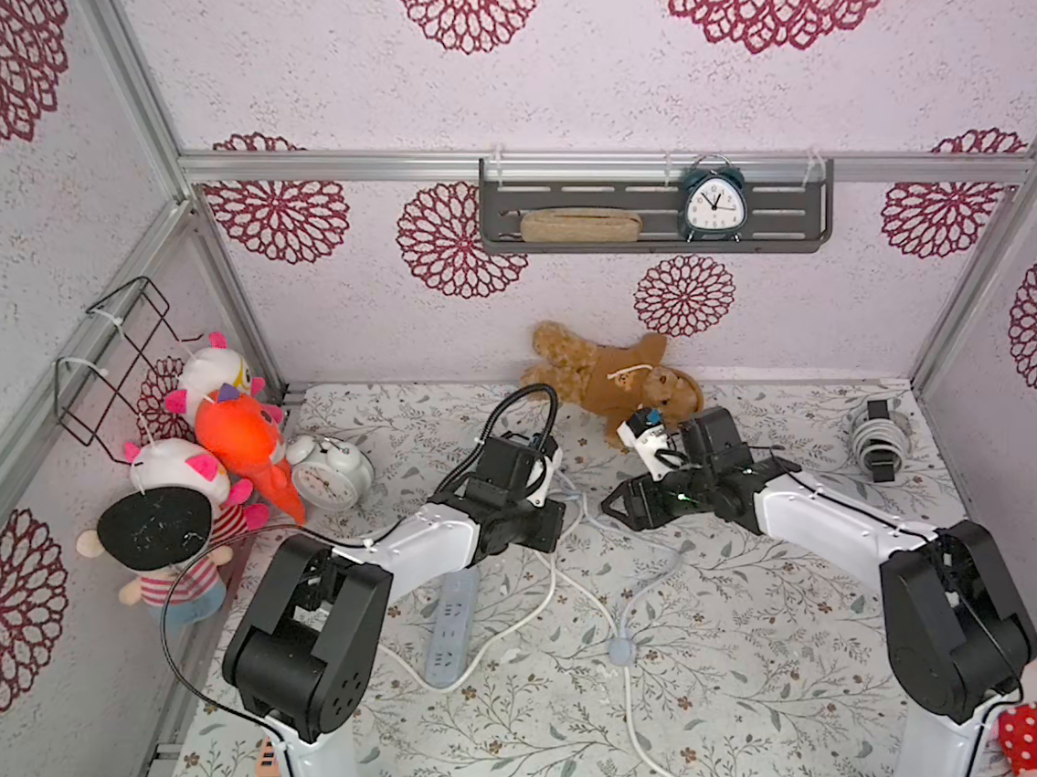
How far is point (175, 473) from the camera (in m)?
0.853
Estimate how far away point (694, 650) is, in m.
0.924
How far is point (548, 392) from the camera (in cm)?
82.8
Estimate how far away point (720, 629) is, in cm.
94.2
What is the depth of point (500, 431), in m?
1.178
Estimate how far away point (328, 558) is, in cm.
54.3
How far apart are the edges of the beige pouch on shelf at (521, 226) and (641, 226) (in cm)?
16.1
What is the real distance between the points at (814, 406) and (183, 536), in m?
1.002
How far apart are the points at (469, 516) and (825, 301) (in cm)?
77.9
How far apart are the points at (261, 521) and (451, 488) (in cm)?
37.4
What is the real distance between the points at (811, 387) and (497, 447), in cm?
71.2
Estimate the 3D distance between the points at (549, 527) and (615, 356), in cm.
40.5
